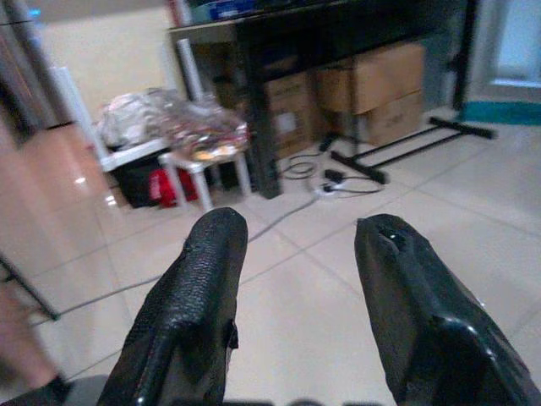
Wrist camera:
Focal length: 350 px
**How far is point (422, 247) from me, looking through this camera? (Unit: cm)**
about 7.3cm

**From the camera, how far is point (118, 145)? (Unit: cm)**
about 143.9cm

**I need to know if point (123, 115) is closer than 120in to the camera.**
yes

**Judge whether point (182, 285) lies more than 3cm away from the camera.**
yes

